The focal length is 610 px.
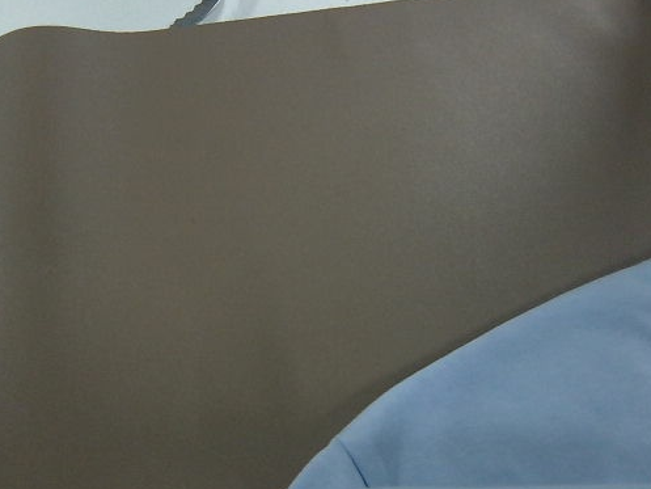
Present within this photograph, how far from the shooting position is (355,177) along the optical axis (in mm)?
276

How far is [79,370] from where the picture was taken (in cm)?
23.5

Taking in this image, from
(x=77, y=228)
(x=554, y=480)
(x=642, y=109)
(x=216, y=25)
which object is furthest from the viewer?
(x=216, y=25)

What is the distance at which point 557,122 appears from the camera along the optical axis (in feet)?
0.950

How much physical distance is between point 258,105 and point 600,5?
0.602 feet

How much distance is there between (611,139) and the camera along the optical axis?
28.5 cm

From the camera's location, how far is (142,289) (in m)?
0.250

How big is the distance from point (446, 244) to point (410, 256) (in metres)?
0.016

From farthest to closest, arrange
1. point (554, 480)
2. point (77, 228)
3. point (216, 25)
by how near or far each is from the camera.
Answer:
1. point (216, 25)
2. point (77, 228)
3. point (554, 480)

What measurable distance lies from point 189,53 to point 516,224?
18.0 centimetres

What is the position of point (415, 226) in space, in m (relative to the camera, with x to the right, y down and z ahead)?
(0.039, -0.008, 0.265)

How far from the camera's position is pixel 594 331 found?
0.244 meters

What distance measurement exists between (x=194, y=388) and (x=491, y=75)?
20.3 cm

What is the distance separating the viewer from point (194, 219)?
0.871 feet

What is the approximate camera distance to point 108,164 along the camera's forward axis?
27.7cm

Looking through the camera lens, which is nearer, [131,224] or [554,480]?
[554,480]

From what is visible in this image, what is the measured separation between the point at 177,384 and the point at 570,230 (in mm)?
175

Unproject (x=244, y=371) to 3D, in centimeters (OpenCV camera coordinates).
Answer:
(-3.2, 5.0, 23.6)

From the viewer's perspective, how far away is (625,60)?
0.306m

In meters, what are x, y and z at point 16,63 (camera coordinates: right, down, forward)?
(-0.157, -0.092, 0.301)

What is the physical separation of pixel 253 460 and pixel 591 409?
0.413 feet

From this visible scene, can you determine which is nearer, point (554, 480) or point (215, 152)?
point (554, 480)

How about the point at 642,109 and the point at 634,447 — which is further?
the point at 642,109
